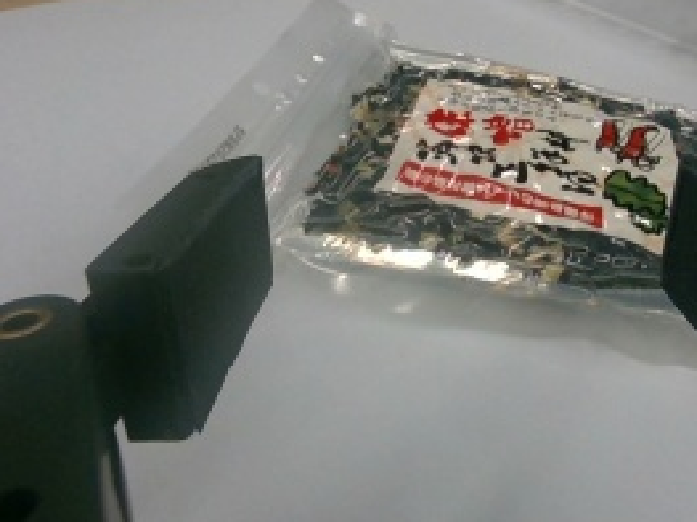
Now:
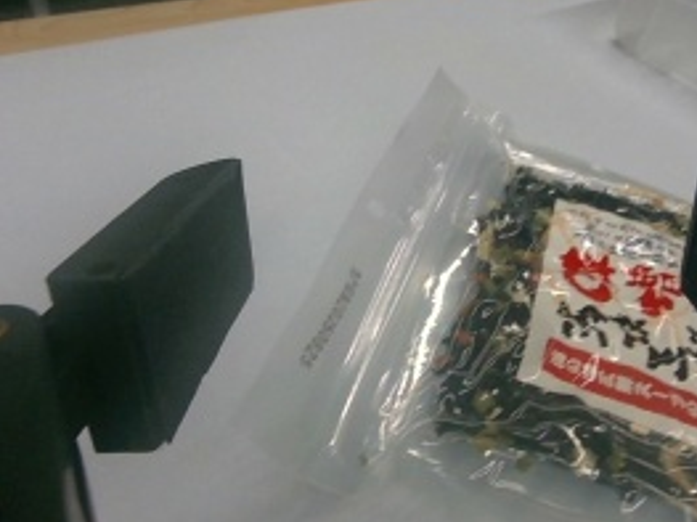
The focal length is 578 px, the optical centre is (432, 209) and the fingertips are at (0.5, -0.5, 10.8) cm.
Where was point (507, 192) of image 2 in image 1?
[387, 78]
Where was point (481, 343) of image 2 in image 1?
[347, 170]
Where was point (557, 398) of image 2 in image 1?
[406, 198]
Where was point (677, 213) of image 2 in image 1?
[537, 81]
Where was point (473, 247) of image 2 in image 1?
[351, 113]
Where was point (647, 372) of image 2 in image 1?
[491, 178]
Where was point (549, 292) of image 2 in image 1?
[410, 134]
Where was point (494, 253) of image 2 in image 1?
[367, 115]
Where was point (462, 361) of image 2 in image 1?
[330, 183]
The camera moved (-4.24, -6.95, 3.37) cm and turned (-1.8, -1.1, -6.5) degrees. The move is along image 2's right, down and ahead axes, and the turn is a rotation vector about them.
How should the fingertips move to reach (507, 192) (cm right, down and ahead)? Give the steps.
In image 1: (387, 78)
Lens distortion: small
Corrected for the turn = (387, 78) rotated by (1.8, 1.1, 6.5) degrees = (414, 55)
Disparity in y = 55 - 192 = -137 px
Pixels from centre = 55 - 209 = -154 px
Depth = (focal length * move down - pixels from centre * move ahead) / disparity = (578 * (-6.95) - (-154) * 3.37) / (-137) = (-4017.1 - (-518.98)) / (-137) = -3498.12 / (-137) = 25.5 cm
Right of the camera = (x - centre x) * depth / focal length = (507 - 432) * 25.5 / 578 = 3.3 cm
Down from the camera = (y - centre y) * depth / focal length = (192 - 209) * 25.5 / 578 = -0.8 cm
Offset = (right, down, depth) - fingertips = (3.3, -0.8, 25.5) - (0.5, -0.5, 10.8) = (2.8, -0.3, 14.7) cm
Would the fingertips close on that exact spot? no
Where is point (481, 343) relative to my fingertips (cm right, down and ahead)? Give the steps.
In image 1: (347, 170)
Lens distortion: small
Corrected for the turn = (347, 170) rotated by (1.8, 1.1, 6.5) degrees = (364, 143)
Disparity in y = 143 - 343 = -200 px
Pixels from centre = 143 - 209 = -66 px
Depth = (focal length * move down - pixels from centre * move ahead) / disparity = (578 * (-6.95) - (-66) * 3.37) / (-200) = (-4017.1 - (-222.42)) / (-200) = -3794.68 / (-200) = 19.0 cm
Right of the camera = (x - centre x) * depth / focal length = (481 - 432) * 19.0 / 578 = 1.6 cm
Down from the camera = (y - centre y) * depth / focal length = (343 - 209) * 19.0 / 578 = 4.4 cm
Offset = (right, down, depth) - fingertips = (1.6, 4.4, 19.0) - (0.5, -0.5, 10.8) = (1.1, 4.9, 8.2) cm
Would the fingertips close on that exact spot? no
